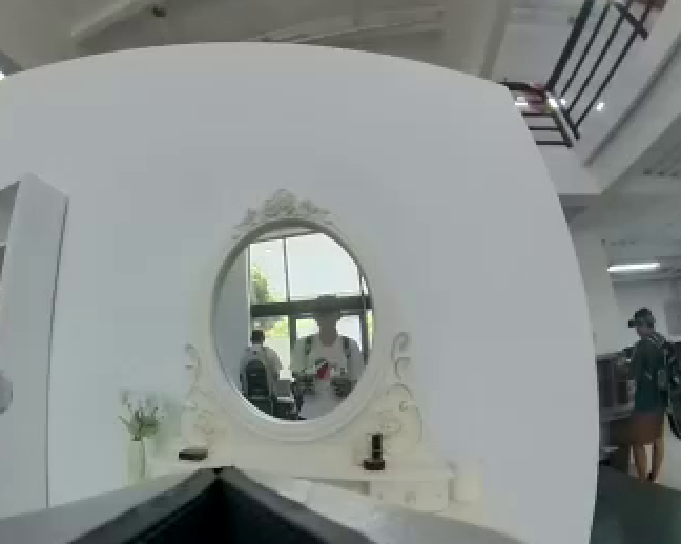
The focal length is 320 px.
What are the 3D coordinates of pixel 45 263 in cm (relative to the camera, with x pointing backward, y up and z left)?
(-87.8, 7.4, 112.6)

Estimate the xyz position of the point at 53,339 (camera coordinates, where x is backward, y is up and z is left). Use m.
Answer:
(-0.845, -0.238, 1.069)

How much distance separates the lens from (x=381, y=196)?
0.992 meters

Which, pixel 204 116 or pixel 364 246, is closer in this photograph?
pixel 364 246

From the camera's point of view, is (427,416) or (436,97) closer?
(427,416)

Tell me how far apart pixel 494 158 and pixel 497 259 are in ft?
1.162

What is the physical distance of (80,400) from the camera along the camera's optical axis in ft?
2.506

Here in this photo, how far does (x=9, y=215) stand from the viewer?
2.768 ft

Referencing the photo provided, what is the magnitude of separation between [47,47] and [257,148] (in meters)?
5.113

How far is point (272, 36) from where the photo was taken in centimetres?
350.3

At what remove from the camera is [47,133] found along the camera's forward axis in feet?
3.844

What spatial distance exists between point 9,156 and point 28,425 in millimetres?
1608

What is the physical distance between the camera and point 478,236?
37.90 inches

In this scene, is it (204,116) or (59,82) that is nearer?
(204,116)

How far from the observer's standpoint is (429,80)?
1.184 metres

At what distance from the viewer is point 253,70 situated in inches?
47.67

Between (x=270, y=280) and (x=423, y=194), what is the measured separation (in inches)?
20.73

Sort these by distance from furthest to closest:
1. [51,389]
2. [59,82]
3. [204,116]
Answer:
[59,82] > [204,116] > [51,389]

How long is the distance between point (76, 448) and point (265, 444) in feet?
2.307

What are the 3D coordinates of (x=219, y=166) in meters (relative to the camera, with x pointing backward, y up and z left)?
(-1.030, 0.377, 0.395)

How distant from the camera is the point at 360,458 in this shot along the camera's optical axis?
705 millimetres

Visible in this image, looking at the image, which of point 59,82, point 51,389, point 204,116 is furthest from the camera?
point 59,82

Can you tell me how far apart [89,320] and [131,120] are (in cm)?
91.8
